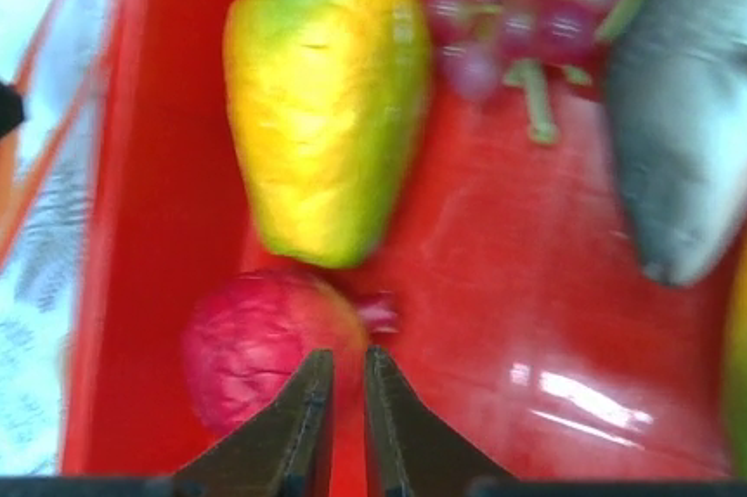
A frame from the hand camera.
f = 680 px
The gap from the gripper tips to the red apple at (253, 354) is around 7.7 centimetres.
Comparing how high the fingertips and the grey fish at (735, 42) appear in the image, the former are lower.
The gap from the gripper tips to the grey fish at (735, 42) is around 12.4 centimetres.
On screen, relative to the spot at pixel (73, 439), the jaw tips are higher.
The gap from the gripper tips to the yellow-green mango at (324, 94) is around 9.2 centimetres.
